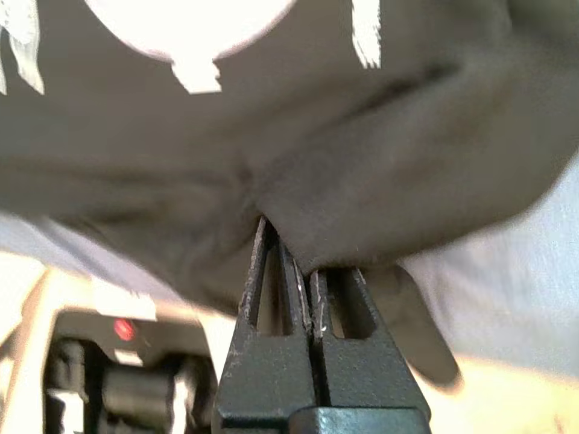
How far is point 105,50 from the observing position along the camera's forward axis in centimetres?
19.3

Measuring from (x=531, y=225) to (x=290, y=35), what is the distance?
0.474 ft

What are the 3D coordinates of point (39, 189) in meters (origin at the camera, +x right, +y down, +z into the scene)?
(-0.149, -0.016, 0.219)

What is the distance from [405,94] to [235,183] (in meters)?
0.089

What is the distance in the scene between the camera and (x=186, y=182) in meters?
0.199

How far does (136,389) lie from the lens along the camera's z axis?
61.9cm

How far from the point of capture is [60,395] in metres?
0.639

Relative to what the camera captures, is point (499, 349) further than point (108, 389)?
No

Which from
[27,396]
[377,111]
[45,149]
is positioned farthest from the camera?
[27,396]

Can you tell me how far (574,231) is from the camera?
7.39 inches

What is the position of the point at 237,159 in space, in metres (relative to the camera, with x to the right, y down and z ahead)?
(-0.026, -0.028, 0.189)

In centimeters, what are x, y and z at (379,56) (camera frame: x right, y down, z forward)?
(3.8, -6.8, 16.6)

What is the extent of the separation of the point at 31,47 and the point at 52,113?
3.5 cm

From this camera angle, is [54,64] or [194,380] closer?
[54,64]

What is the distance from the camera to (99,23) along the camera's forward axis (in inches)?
7.72

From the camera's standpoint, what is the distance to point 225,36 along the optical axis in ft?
0.592

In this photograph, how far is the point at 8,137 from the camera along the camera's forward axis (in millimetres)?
213

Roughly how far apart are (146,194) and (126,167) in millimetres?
17

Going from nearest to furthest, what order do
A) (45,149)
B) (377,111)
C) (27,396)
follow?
(377,111), (45,149), (27,396)

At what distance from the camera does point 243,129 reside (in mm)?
185

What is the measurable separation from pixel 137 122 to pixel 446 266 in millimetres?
173

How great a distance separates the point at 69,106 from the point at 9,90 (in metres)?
0.040
